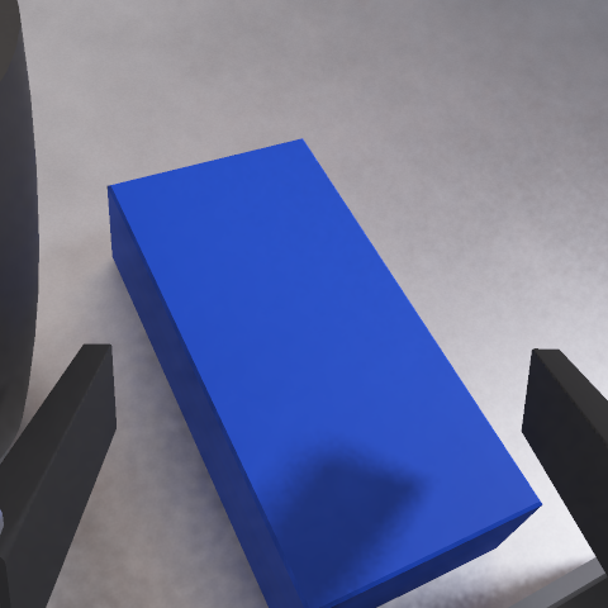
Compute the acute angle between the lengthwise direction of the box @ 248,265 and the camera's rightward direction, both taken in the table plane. 63 degrees
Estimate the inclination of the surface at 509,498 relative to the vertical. 90 degrees
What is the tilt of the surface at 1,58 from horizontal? 0 degrees
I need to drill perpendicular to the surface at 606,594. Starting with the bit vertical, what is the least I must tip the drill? 0 degrees
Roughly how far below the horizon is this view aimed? 54 degrees
